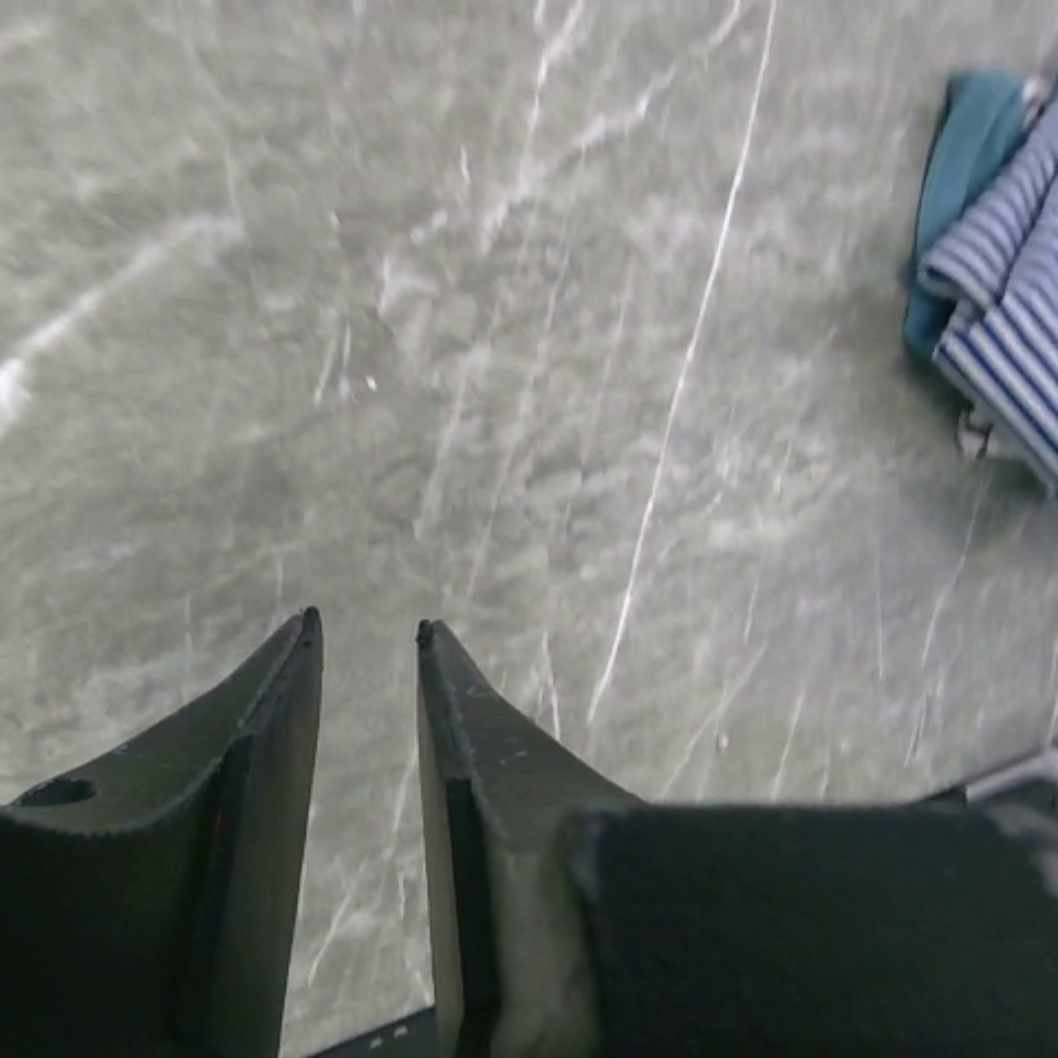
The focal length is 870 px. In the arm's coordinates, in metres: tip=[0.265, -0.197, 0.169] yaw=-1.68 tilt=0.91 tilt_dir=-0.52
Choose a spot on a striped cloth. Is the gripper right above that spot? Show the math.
Striped cloth: at (1026, 258)
Spot straight below the gripper: (172, 556)
Error right in the picture ≈ 0.393 m
Error up in the picture ≈ 0.135 m
Picture right, in the arm's axes = (cos(yaw), sin(yaw)) = (cos(-1.68), sin(-1.68)) = (-0.109, -0.994)
Picture up, in the arm's axes = (-sin(yaw), cos(yaw)) = (0.994, -0.109)
Move = error right × picture right + error up × picture up = 0.393 × (-0.109, -0.994) + 0.135 × (0.994, -0.109) = (0.091, -0.405) m
New position = tip + move = (0.265, -0.197) + (0.091, -0.405) = (0.356, -0.602) m
Distance to move = √(0.091² + (-0.405)²) = 0.415 m
Lined up (within 0.02 m)? 0.415 ≥ 0.02, so no
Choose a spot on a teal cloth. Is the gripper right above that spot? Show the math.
Teal cloth: at (981, 131)
Spot straight below the gripper: (172, 556)
Error right in the picture ≈ 0.383 m
Error up in the picture ≈ 0.198 m
Picture right, in the arm's axes = (cos(yaw), sin(yaw)) = (cos(-1.68), sin(-1.68)) = (-0.109, -0.994)
Picture up, in the arm's axes = (-sin(yaw), cos(yaw)) = (0.994, -0.109)
Move = error right × picture right + error up × picture up = 0.383 × (-0.109, -0.994) + 0.198 × (0.994, -0.109) = (0.155, -0.402) m
New position = tip + move = (0.265, -0.197) + (0.155, -0.402) = (0.420, -0.599) m
Distance to move = √(0.155² + (-0.402)²) = 0.431 m
Lined up (within 0.02 m)? 0.431 ≥ 0.02, so no
